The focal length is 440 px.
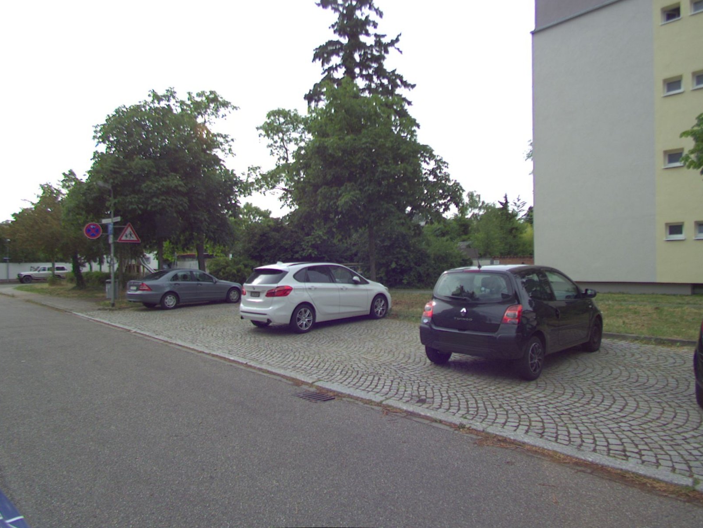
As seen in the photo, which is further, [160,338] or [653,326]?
[160,338]

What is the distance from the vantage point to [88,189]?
55.2 ft

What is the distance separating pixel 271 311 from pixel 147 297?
7399 millimetres

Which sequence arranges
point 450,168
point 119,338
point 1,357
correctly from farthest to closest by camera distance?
point 450,168, point 119,338, point 1,357

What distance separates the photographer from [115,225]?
18089 mm

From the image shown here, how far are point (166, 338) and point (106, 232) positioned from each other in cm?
1127

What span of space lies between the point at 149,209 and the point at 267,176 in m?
13.3

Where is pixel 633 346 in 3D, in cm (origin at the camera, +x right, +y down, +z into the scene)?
(475, 136, 769)

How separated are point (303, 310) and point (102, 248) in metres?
16.2

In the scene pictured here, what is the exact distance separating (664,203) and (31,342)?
2134 cm

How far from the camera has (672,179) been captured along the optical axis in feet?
58.1

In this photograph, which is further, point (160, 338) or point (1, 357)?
point (160, 338)

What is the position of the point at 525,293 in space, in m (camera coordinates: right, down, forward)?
(2.17, 0.35, 5.64)

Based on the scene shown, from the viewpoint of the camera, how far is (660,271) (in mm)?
17999

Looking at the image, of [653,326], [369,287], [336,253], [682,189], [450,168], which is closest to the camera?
[653,326]

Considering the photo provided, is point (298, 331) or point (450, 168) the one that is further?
point (450, 168)

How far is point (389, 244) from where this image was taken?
73.6 ft

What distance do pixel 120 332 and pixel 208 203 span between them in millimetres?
8061

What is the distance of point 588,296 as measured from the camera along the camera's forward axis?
7071 millimetres

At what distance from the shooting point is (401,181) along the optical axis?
14412 millimetres

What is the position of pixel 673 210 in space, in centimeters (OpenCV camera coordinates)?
(1242, -204, 1770)

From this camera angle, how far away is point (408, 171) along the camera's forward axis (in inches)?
542

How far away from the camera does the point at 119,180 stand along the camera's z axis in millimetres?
15670
